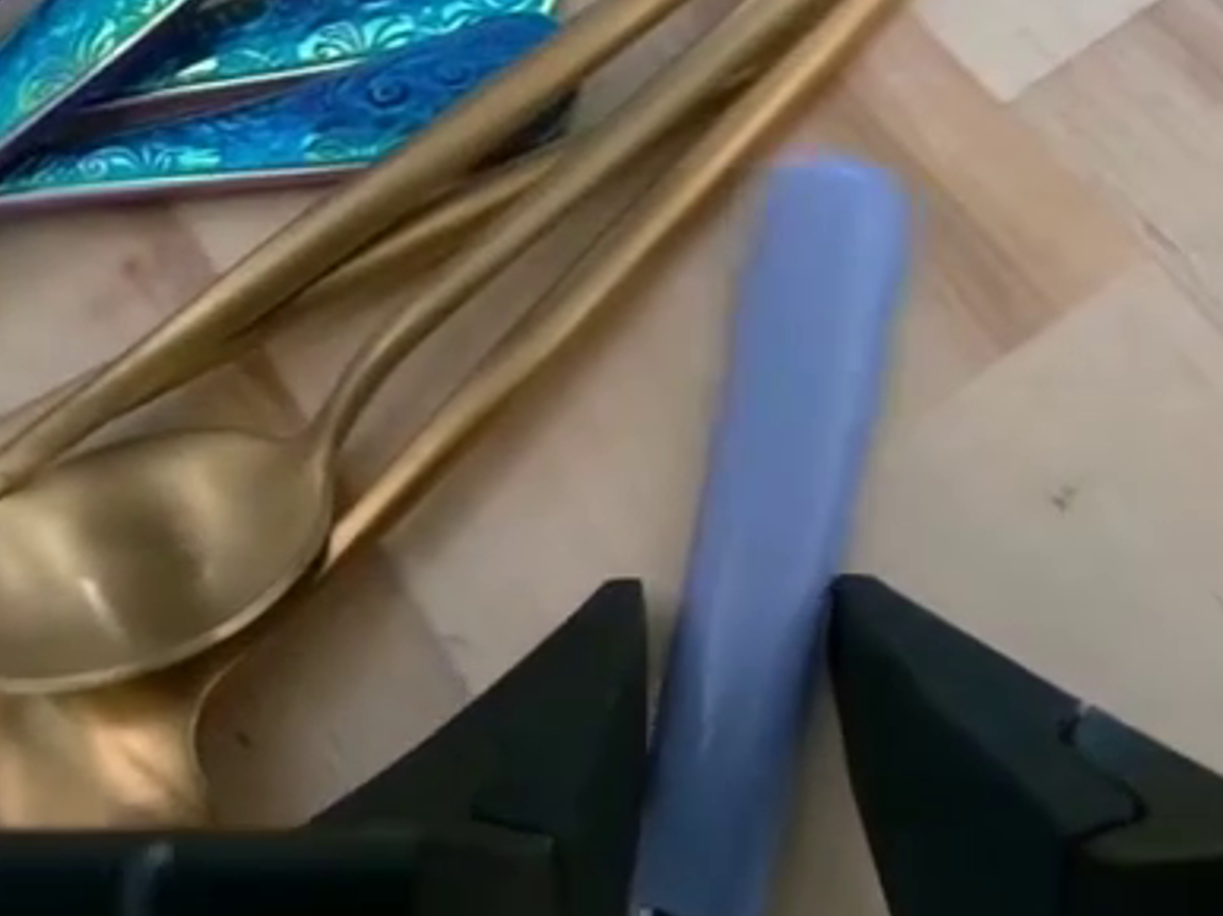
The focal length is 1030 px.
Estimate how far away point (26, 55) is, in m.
0.132
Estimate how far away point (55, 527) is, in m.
0.108
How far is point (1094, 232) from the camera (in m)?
0.118
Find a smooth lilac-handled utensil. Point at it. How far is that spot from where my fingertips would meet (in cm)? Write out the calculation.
Where the fingertips would meet: at (759, 616), depth ≈ 10.9 cm
Smooth lilac-handled utensil: at (825, 274), depth ≈ 11.6 cm
Ahead = object depth - fingertip depth = 11.6 - 10.9 = 0.7 cm
Right of the fingertips ≈ 0.8 cm
Down from the fingertips ≈ -3.7 cm
Straight-line distance = sqrt(ahead^2 + right^2 + down^2) = sqrt(0.7^2 + 0.8^2 + (-3.7)^2) = 3.8 cm
